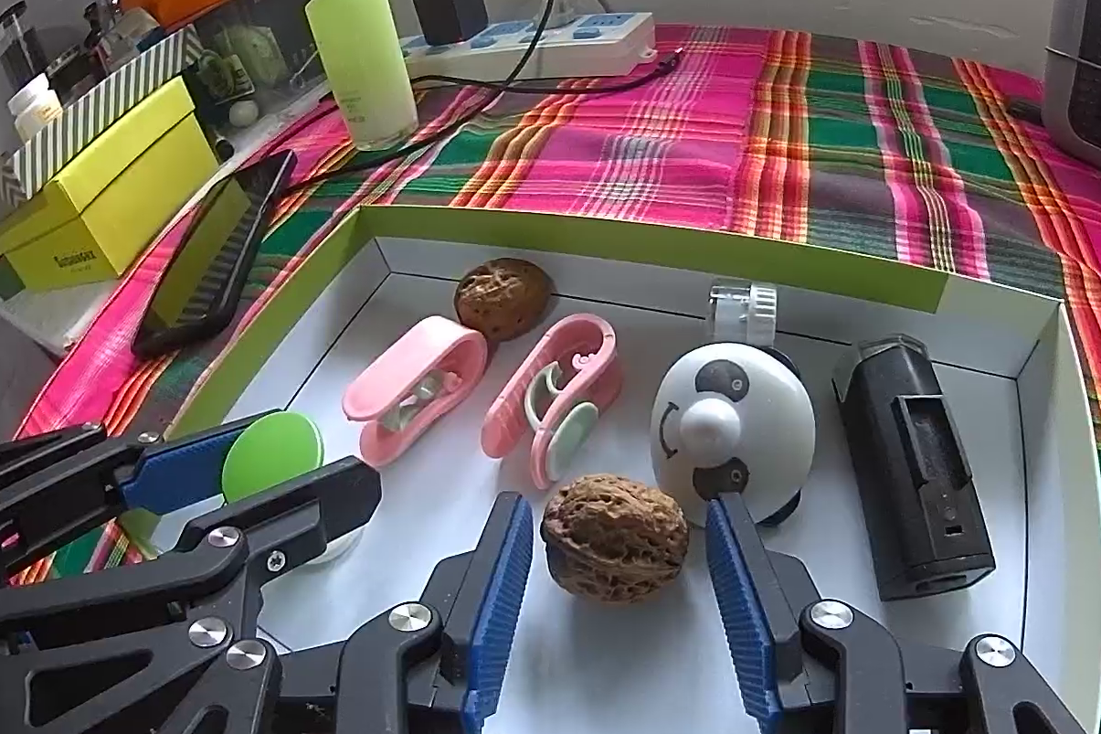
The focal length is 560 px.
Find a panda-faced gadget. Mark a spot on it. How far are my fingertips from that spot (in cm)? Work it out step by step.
Where the fingertips would meet: pixel (617, 523), depth ≈ 12.9 cm
Panda-faced gadget: pixel (732, 417), depth ≈ 12.4 cm
Ahead = object depth − fingertip depth = 12.4 − 12.9 = -0.5 cm
Right of the fingertips ≈ 2.6 cm
Down from the fingertips ≈ -2.6 cm
Total distance = √(ahead² + right² + down²) = √((-0.5)² + 2.6² + (-2.6)²) = 3.7 cm
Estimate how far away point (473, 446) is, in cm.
15.8
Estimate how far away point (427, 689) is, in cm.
6.6
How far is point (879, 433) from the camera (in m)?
0.122
